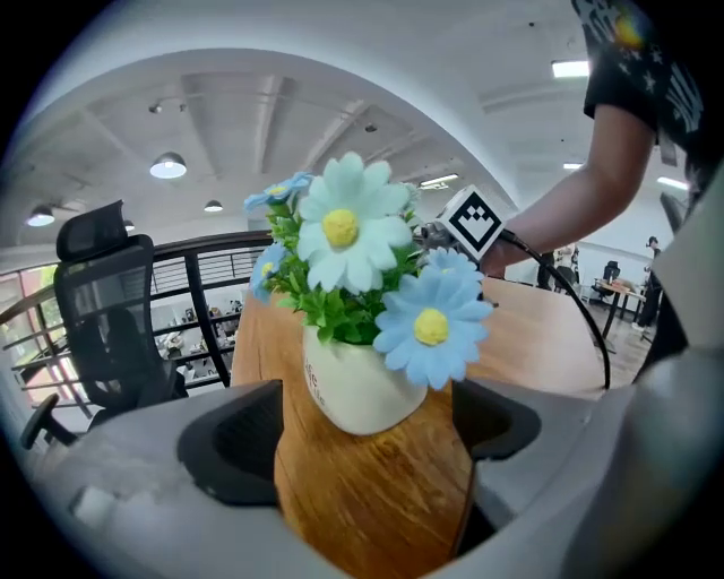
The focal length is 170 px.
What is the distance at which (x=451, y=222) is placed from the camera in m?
0.169

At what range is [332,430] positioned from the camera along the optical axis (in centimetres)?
11.5

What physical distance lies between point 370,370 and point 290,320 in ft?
0.839

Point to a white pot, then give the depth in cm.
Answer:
(356, 386), 10.7 cm

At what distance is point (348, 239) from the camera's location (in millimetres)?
81

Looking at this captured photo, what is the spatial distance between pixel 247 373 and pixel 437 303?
0.717 feet

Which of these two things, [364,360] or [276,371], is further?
[276,371]

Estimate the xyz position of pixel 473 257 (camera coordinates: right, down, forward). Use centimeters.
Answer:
(12.1, -4.0, 17.3)

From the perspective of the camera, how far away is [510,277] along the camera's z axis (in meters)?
3.997

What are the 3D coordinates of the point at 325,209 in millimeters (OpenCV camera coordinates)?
(-22, -44, 84)

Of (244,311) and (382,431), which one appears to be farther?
(244,311)

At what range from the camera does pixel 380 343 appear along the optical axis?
0.335ft

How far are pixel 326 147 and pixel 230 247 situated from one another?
4.300 meters

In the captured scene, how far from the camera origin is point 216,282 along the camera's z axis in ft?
2.363

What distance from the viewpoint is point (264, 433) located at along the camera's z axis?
67mm

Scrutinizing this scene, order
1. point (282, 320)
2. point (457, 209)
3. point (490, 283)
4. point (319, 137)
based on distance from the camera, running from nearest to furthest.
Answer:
point (457, 209)
point (282, 320)
point (490, 283)
point (319, 137)

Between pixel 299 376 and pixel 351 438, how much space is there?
0.308ft

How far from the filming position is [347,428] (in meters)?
0.110
